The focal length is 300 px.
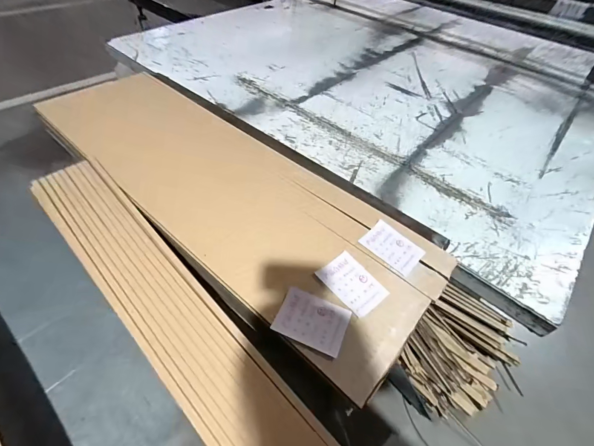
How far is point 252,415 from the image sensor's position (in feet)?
1.23

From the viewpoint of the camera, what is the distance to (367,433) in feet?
3.98

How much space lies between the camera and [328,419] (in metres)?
0.46

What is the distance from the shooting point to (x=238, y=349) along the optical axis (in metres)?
0.42

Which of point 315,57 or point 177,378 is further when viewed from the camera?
point 315,57

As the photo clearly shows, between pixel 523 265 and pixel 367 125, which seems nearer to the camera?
pixel 523 265

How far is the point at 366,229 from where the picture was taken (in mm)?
588

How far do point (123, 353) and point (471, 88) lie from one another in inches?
56.23

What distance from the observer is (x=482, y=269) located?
65.7 centimetres

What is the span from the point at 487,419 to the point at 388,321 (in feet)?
3.88

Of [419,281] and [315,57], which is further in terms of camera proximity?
[315,57]

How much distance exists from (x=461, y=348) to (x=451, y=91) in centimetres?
104.1

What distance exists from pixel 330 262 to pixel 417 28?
5.530 feet

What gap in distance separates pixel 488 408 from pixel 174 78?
5.934 feet

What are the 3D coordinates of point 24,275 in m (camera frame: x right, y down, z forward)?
(-0.527, 0.101, 0.581)

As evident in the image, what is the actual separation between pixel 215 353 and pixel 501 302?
59.3 centimetres

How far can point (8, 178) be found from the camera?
714mm

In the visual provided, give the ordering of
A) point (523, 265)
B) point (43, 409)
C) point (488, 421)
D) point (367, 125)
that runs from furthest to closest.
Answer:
point (488, 421) > point (367, 125) > point (523, 265) > point (43, 409)

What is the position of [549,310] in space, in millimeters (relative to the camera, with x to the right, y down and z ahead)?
(500, 173, 597)

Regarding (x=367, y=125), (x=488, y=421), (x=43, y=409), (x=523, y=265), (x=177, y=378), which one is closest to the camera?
(x=177, y=378)

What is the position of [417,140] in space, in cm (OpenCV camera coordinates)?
(38.3, -26.3, 95.5)

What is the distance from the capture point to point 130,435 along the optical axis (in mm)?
428

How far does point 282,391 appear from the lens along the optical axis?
1.316ft
